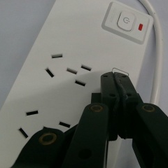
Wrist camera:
Check: the power switch @ (126, 20) nearer than 22cm to camera?

Yes.

Check: the spot at (44, 78) nearer than 4.6cm to camera?

No.

Check: the spot at (129, 24) nearer than 26cm to camera?

Yes.

Check: the spot at (108, 68) nearer than 5.1cm to camera?

No.

Check: the spot at (63, 99) nearer than 30cm to camera?

Yes.

Check: the spot at (107, 68) nearer than 30cm to camera?

Yes.

What's the z-distance of the spot at (53, 105) from the camera? Round it.

11cm.

